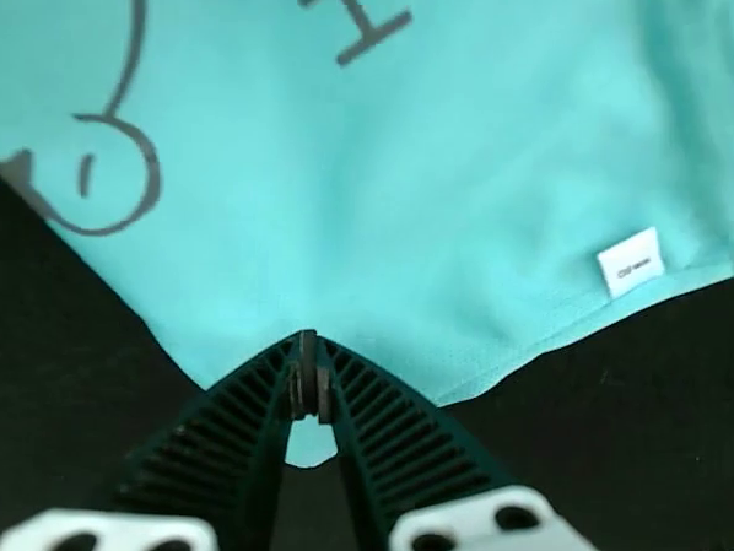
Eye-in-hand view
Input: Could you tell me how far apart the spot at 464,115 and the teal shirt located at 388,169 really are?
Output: 0.023 m
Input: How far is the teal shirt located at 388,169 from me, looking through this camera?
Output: 0.144 m
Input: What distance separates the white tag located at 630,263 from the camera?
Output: 0.154 m
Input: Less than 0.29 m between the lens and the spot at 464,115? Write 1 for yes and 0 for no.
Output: 1
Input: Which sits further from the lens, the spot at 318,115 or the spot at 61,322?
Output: the spot at 61,322
